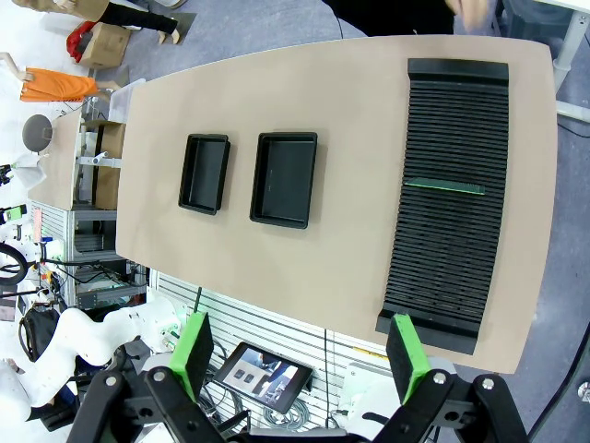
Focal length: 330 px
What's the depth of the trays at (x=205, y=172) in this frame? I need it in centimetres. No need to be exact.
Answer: Approx. 80 cm
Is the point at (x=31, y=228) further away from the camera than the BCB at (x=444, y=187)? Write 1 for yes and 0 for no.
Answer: 1
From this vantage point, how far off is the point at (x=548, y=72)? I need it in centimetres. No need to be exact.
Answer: Approx. 41 cm
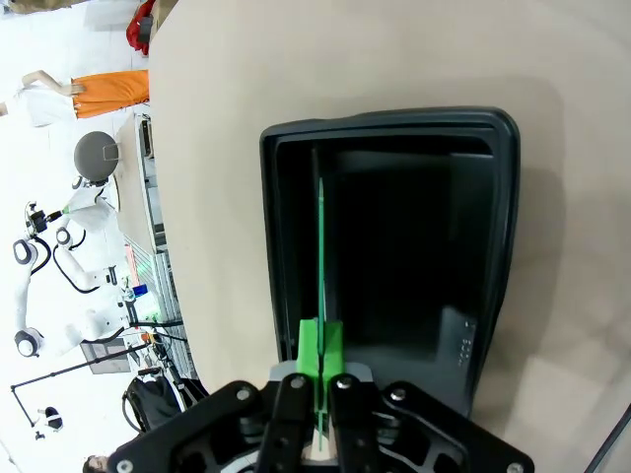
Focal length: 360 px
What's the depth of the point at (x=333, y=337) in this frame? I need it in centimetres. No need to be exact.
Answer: Approx. 15 cm
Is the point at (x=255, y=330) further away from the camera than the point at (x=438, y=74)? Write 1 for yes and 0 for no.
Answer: 1
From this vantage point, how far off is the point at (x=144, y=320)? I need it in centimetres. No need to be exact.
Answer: Approx. 143 cm
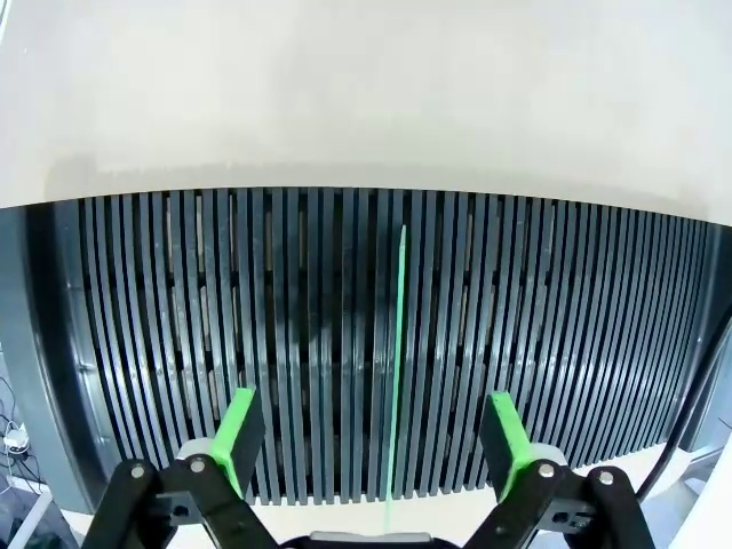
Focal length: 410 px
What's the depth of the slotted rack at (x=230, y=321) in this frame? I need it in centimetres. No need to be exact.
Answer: Approx. 19 cm
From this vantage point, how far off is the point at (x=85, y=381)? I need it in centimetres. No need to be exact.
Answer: Approx. 18 cm
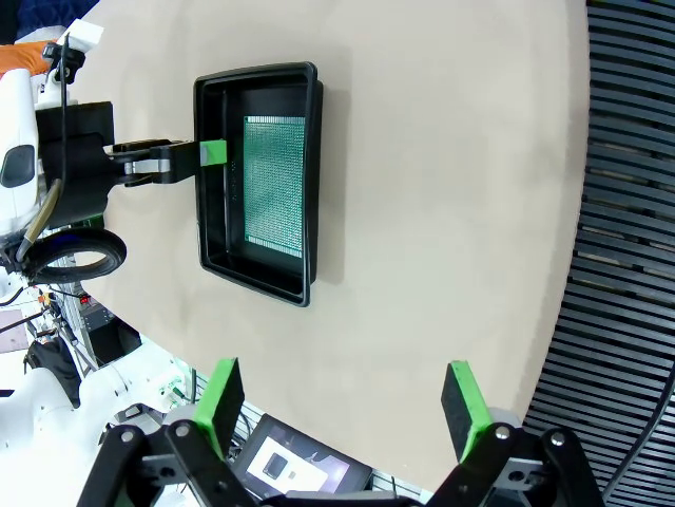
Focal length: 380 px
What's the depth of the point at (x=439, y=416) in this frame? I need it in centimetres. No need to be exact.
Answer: Approx. 29 cm
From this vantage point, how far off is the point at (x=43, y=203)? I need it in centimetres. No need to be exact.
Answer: Approx. 19 cm
